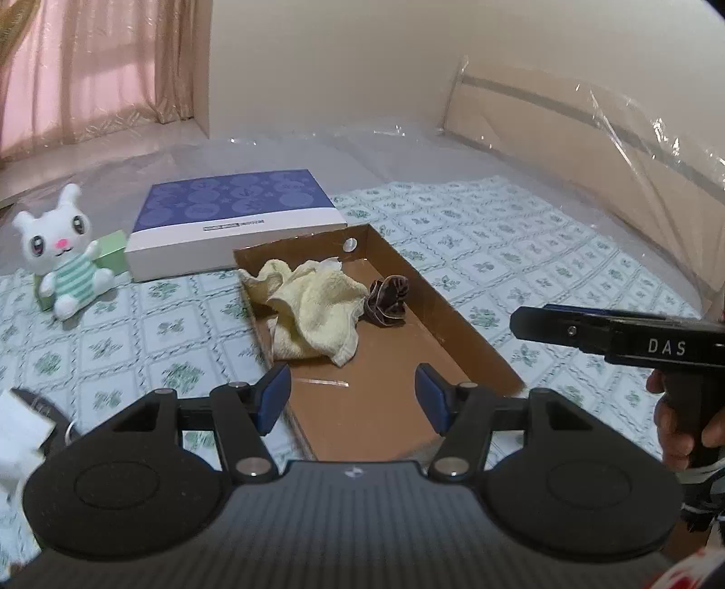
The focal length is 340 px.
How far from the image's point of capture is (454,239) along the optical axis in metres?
0.636

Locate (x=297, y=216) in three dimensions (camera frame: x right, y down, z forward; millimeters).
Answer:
(-91, -115, 536)

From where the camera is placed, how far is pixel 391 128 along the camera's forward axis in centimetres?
137.9

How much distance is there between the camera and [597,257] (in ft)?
2.317

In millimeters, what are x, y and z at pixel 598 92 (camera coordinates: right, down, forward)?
(991, -790, 925)

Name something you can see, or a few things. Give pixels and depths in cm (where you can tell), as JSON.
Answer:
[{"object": "cardboard tray", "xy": [408, 370]}, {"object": "small green box", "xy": [111, 252], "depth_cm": 43.5}, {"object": "white plush rabbit", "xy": [61, 253]}, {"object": "quilt", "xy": [520, 253], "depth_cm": 64.4}, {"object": "blue-and-white flat box", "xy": [236, 222], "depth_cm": 50.7}]

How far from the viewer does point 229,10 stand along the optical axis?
0.856 metres

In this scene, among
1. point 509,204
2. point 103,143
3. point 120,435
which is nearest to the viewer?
point 120,435

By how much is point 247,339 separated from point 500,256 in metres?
0.487

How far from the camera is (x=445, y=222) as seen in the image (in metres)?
0.690

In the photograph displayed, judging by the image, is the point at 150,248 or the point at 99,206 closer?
the point at 150,248

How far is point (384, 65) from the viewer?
1.302 meters

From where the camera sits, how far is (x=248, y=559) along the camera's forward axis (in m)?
0.037

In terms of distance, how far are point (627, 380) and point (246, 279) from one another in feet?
1.872

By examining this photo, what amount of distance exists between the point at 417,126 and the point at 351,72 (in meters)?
0.430

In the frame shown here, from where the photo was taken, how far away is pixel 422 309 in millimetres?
442

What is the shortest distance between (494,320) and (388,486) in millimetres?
461

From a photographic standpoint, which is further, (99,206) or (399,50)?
(399,50)
